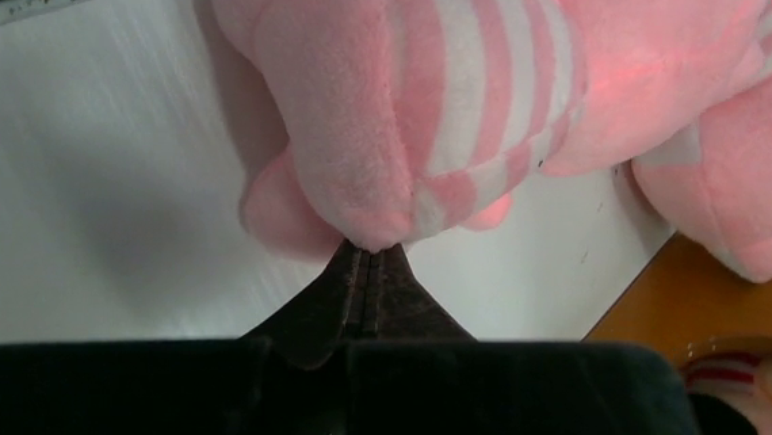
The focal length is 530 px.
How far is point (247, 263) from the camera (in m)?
0.160
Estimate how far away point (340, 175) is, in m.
0.120
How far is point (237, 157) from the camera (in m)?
0.155
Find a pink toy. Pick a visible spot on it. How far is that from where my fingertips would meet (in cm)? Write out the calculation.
Where the fingertips would meet: at (374, 243), depth ≈ 14.9 cm
Pink toy: at (420, 68), depth ≈ 11.7 cm
Forward = object depth − fingertip depth = 11.7 − 14.9 = -3.2 cm
Right of the fingertips ≈ 1.1 cm
Down from the fingertips ≈ -4.2 cm
Total distance = √(forward² + right² + down²) = √((-3.2)² + 1.1² + (-4.2)²) = 5.4 cm
